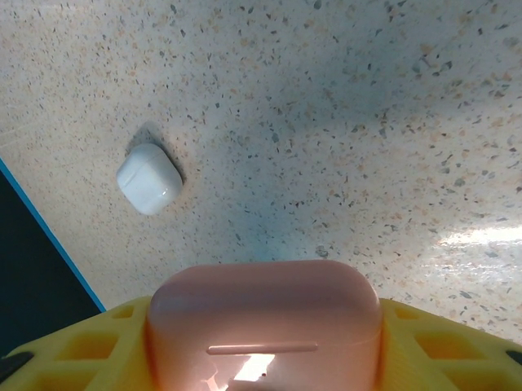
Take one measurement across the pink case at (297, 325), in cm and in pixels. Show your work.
True size ≈ 5.2 cm
Edge pixels: (148, 325), (380, 325)
Size in the image = 380 - 148 = 232 px
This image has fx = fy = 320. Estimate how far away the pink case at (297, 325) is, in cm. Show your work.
Distance = focal length × true size / size in the image = 320 × 5.2 / 232 = 7.2 cm
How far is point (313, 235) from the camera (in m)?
0.184
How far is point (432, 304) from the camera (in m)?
0.161
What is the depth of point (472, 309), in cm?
14.9
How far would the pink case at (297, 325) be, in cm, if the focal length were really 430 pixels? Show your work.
Distance = focal length × true size / size in the image = 430 × 5.2 / 232 = 9.6 cm
